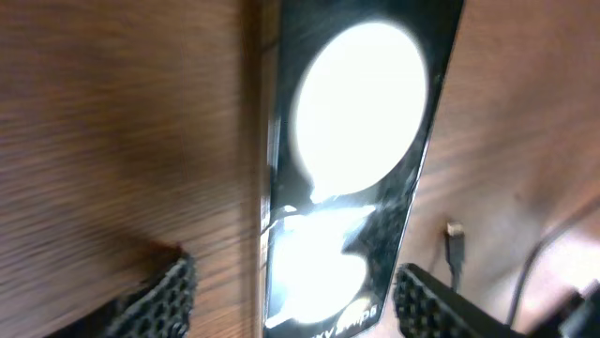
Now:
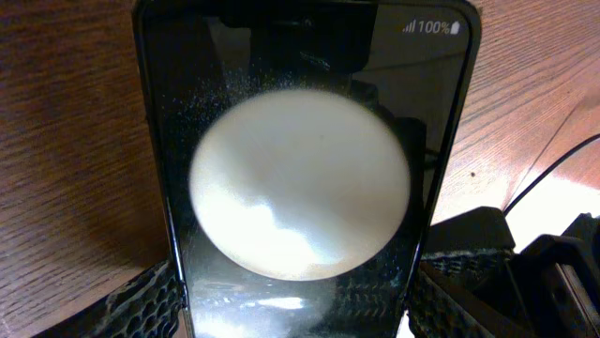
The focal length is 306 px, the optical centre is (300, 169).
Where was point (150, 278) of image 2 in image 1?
on the gripper
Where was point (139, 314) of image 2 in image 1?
on the gripper
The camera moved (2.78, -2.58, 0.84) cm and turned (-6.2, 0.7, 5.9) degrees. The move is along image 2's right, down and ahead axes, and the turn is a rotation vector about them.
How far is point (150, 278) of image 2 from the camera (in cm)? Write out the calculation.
Match in image 1: it moves with the camera, so can't triangulate
Estimated depth ≈ 7.8 cm
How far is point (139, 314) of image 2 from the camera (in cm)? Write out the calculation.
Match in image 1: it moves with the camera, so can't triangulate
Estimated depth ≈ 6.9 cm
